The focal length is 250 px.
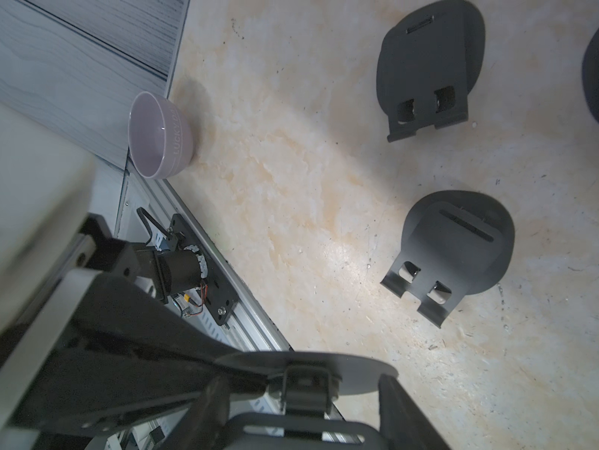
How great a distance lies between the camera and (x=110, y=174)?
0.558 meters

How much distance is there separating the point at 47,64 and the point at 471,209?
684 millimetres

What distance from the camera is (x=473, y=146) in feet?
0.657

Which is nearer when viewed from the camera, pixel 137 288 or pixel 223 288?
pixel 137 288

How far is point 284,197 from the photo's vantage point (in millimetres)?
325

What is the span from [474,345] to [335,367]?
18.5 cm

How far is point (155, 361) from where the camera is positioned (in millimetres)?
91

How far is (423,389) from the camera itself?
0.779 feet

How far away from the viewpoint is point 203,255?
0.420m

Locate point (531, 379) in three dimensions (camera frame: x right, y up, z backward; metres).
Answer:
(0.182, -0.112, -0.186)

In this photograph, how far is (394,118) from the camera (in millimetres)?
218

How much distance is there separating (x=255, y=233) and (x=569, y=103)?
1.065 ft

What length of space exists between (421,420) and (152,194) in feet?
1.835

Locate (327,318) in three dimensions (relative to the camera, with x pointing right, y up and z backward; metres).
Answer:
(0.035, -0.107, -0.301)

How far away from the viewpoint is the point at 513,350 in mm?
192

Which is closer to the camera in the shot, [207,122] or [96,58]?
[207,122]
